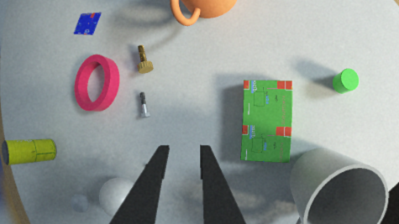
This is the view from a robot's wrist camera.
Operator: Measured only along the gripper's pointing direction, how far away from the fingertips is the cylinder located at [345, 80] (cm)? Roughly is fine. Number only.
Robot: 6
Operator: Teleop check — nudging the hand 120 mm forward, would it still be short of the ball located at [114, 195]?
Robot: No.
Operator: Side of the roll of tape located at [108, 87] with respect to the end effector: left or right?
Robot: left
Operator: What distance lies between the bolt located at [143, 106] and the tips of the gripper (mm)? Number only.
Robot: 163
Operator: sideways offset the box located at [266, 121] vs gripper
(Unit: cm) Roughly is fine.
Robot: 9 right
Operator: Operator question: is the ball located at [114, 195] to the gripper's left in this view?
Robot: Yes.
